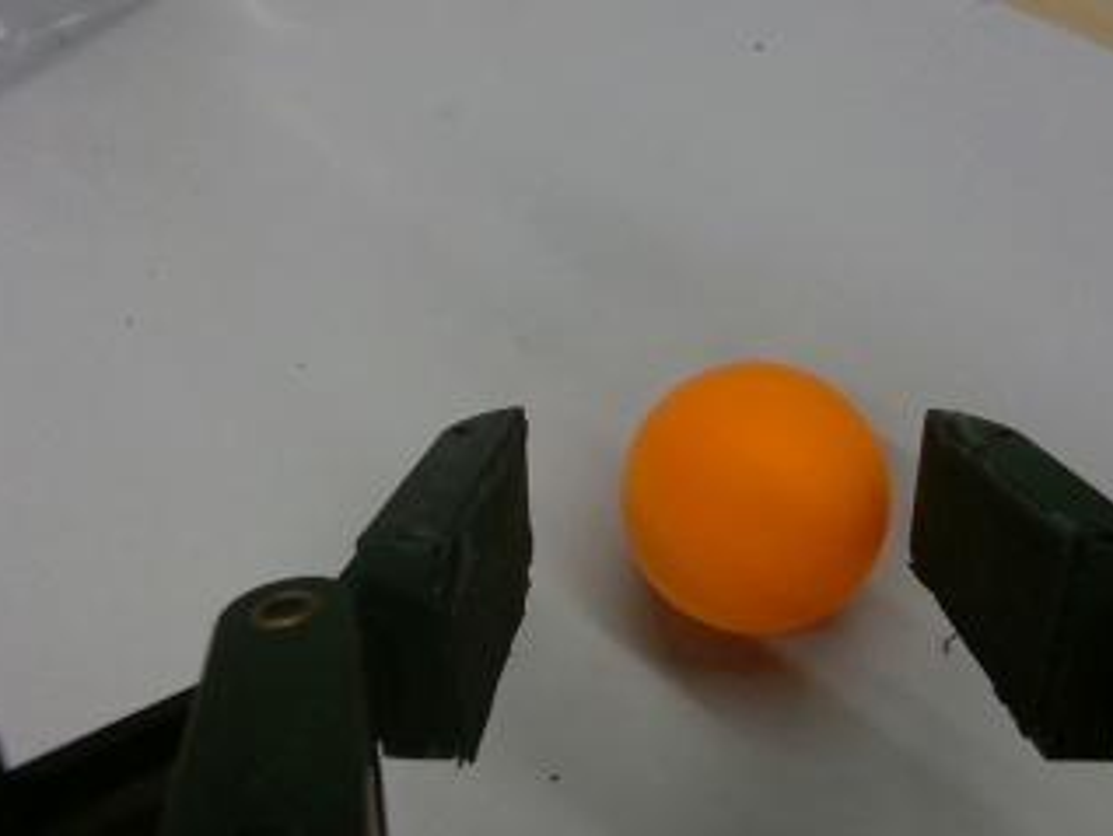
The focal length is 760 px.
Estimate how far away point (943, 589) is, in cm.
9.2
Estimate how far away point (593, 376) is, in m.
0.14
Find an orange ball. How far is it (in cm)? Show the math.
Location: (757, 501)
Endpoints: (733, 630), (778, 365)
Size in pixels = √((778 - 733)² + (630 - 365)²) = 269 px
True size ≈ 3.8 cm
Distance from the camera = focal length · true size / size in pixels = 760 · 3.8 / 269 = 10.7 cm
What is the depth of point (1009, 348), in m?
0.15
